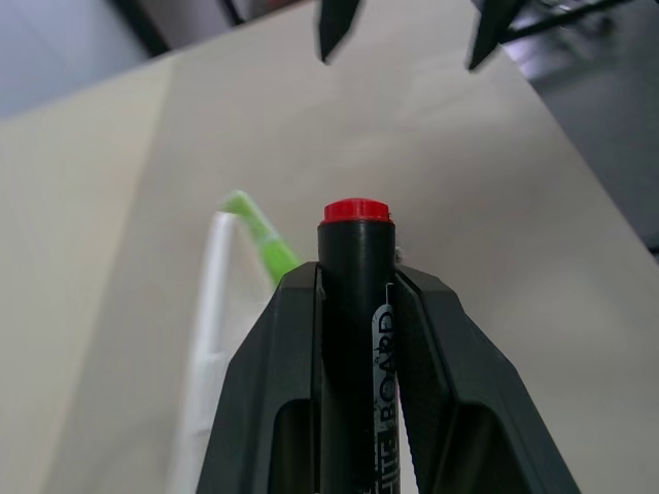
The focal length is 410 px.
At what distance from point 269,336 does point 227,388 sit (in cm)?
1.0

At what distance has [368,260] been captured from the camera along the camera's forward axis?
8.9 cm

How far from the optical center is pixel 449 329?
0.07m

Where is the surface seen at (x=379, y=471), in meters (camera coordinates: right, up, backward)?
(0.010, -0.047, -0.085)

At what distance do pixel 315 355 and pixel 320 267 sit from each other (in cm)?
3.3

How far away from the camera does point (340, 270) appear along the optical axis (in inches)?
3.52

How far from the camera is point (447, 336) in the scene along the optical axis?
67mm

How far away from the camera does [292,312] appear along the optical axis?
0.07 metres

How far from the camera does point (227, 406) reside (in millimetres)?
60

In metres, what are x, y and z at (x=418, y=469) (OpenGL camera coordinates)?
(0.016, -0.040, -0.072)

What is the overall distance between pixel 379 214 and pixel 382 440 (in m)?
0.05

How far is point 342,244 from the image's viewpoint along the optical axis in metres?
0.09

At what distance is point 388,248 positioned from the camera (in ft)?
0.30

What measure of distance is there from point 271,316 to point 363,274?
0.03 meters

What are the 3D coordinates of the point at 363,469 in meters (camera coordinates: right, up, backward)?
(0.007, -0.046, -0.084)

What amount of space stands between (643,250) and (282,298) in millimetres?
266

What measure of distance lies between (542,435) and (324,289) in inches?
1.92

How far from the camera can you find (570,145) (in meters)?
0.31
